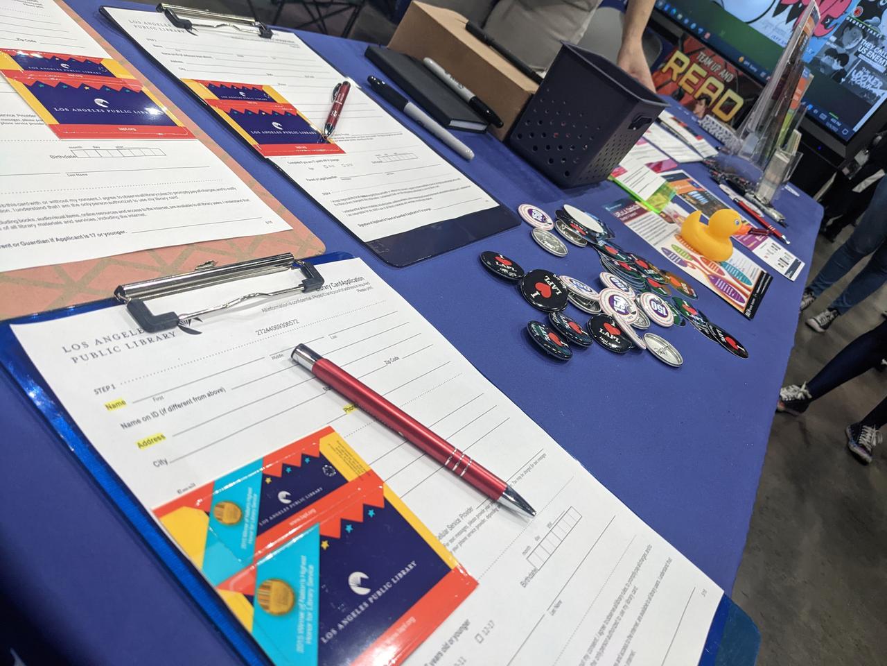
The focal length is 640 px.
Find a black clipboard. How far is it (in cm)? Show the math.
Position in the image: (398, 241)
Edge pixels: (104, 7), (472, 241)
Apparent size = √((472 − 104)² + (241 − 7)²) = 436 px
True size ≈ 28.2 cm
Distance from the camera = focal length × true size / apparent size = 640 × 28.2 / 436 = 41.4 cm
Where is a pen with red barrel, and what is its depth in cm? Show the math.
Position in the image: (409, 428)
Edge pixels: (294, 349), (533, 515)
Apparent size = √((533 − 294)² + (515 − 349)²) = 291 px
True size ≈ 12.9 cm
Distance from the camera = focal length × true size / apparent size = 640 × 12.9 / 291 = 28.4 cm
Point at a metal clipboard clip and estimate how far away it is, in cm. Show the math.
Position in the image: (209, 279)
Edge pixels: (120, 302), (316, 268)
Apparent size = √((316 − 120)² + (302 − 268)²) = 199 px
True size ≈ 8.8 cm
Distance from the camera = focal length × true size / apparent size = 640 × 8.8 / 199 = 28.3 cm
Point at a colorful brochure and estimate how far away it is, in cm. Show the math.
Position in the image: (707, 272)
Edge pixels: (608, 205), (762, 298)
Apparent size = √((762 − 608)² + (298 − 205)²) = 180 px
True size ≈ 17.4 cm
Distance from the camera = focal length × true size / apparent size = 640 × 17.4 / 180 = 61.9 cm
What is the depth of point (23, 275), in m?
0.259
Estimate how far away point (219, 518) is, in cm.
23.0
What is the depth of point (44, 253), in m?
0.268
